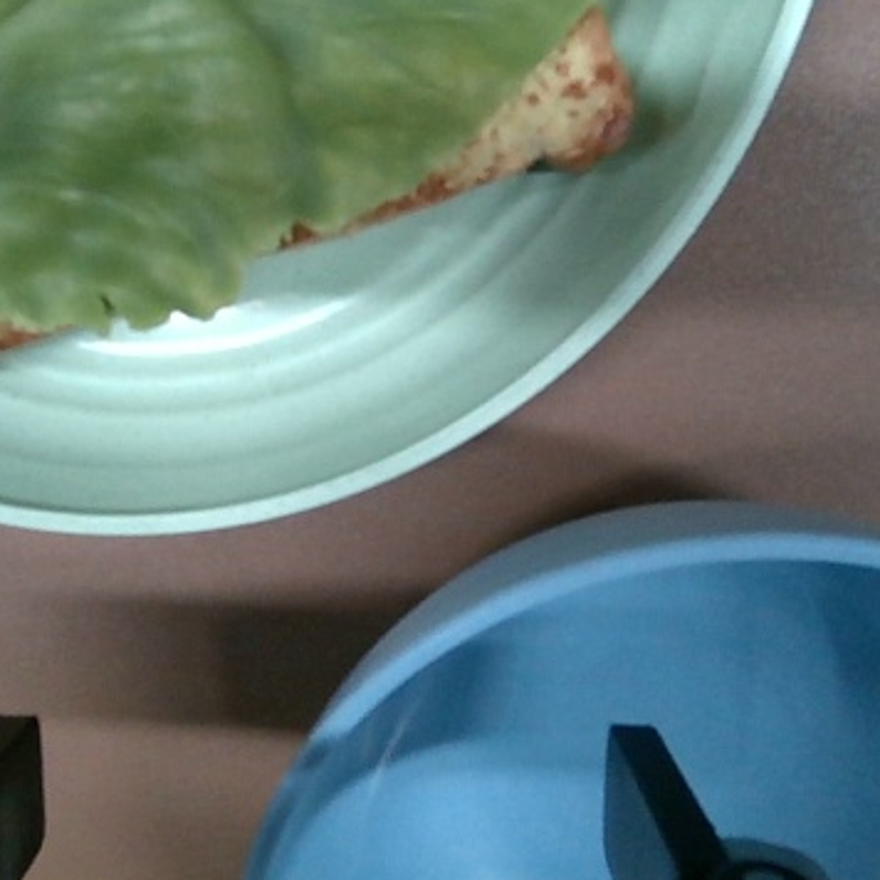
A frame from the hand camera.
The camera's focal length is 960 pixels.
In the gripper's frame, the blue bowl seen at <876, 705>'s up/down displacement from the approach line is 0.4 inches up.
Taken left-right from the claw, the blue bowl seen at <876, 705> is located 3.8 inches right.
